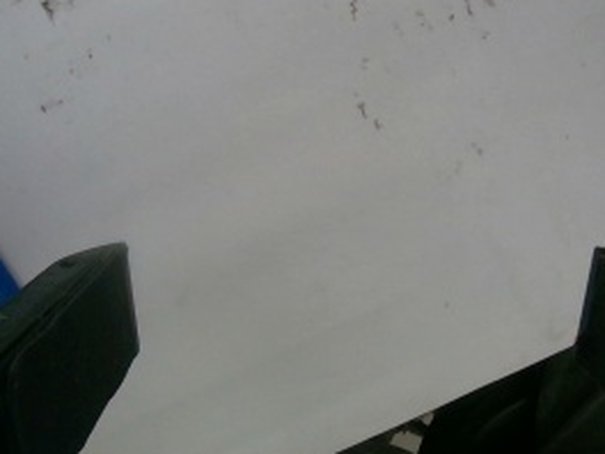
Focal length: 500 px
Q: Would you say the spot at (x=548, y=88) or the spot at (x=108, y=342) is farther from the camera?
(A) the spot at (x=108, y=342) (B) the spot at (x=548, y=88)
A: (B)
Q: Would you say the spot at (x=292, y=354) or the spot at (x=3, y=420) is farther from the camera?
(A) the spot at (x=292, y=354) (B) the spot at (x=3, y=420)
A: (A)
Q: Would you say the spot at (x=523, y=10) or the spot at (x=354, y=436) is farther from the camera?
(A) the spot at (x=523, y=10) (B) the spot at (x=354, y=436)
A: (B)
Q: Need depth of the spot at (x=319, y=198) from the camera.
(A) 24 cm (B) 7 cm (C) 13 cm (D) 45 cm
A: (A)
